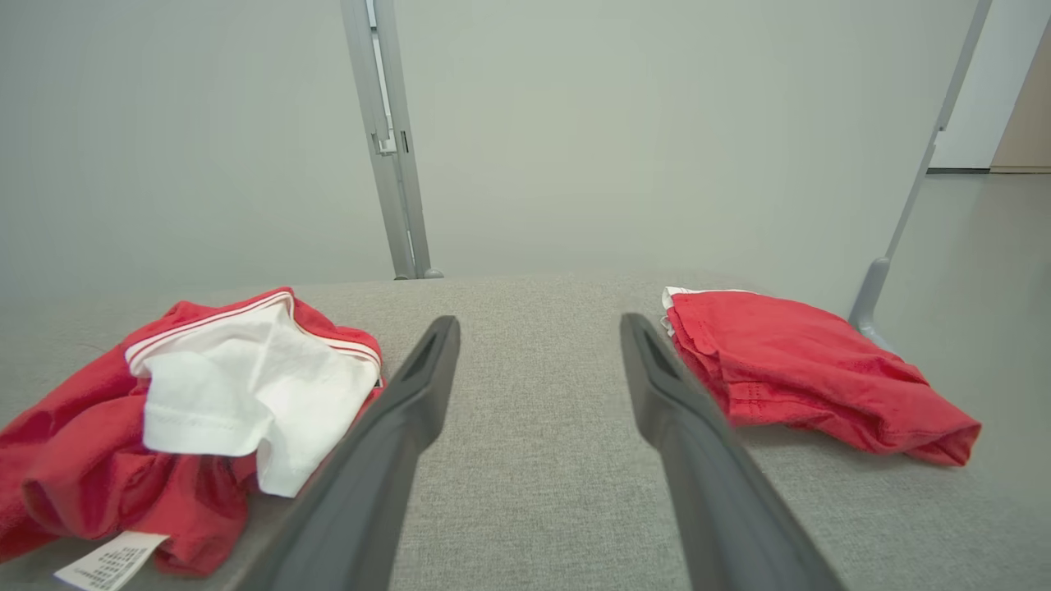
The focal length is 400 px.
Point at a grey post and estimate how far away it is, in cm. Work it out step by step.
Position in the image: (387, 167)
Edge pixels: (367, 143), (410, 135)
Size in pixels = √((410 − 367)² + (143 − 135)²) = 44 px
True size ≈ 7.3 cm
Depth = focal length × true size / size in pixels = 400 × 7.3 / 44 = 66.4 cm
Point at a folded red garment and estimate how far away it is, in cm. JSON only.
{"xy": [813, 377], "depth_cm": 24.1}
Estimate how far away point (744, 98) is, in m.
0.652
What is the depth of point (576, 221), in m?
0.730
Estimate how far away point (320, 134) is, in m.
0.646
